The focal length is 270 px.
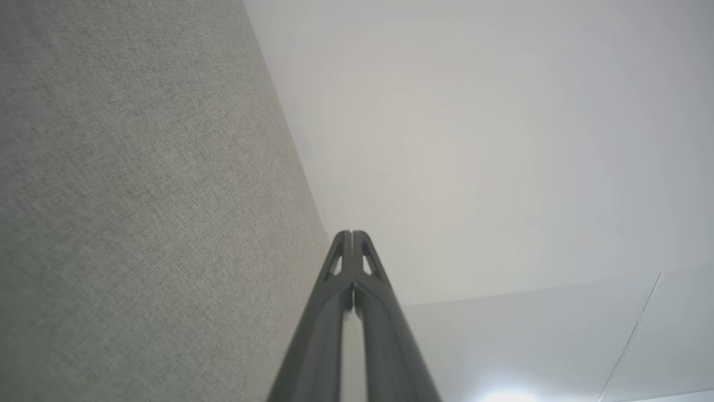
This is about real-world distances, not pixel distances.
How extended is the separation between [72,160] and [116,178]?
0.020 meters

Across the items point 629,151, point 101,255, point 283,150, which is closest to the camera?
point 101,255

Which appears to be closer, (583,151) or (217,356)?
(217,356)

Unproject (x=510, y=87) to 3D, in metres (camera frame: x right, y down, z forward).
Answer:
(0.256, -0.178, 0.449)

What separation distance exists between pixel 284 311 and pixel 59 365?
0.169 metres

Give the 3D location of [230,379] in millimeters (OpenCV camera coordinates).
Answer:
(-89, 131, 189)

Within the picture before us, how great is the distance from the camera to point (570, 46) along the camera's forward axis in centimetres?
39.7

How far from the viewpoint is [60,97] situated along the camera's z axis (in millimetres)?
120

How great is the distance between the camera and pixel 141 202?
0.151 meters

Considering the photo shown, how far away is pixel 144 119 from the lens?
159 millimetres

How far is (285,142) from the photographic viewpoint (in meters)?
0.342

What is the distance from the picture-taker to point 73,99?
0.411ft

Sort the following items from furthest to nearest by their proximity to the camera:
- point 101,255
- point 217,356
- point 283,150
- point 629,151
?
point 629,151 → point 283,150 → point 217,356 → point 101,255

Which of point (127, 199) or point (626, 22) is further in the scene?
point (626, 22)

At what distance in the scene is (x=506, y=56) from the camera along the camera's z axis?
0.426 meters

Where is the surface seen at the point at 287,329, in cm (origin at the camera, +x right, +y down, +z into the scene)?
(-6.6, 13.1, 26.2)

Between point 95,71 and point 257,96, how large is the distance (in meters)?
0.165

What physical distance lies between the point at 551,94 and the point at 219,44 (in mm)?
489

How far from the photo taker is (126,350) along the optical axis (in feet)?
0.435

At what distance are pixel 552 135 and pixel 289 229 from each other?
0.482 m

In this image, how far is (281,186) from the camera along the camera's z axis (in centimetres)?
29.9

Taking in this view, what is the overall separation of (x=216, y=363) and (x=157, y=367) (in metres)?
0.043

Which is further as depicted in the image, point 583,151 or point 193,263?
point 583,151
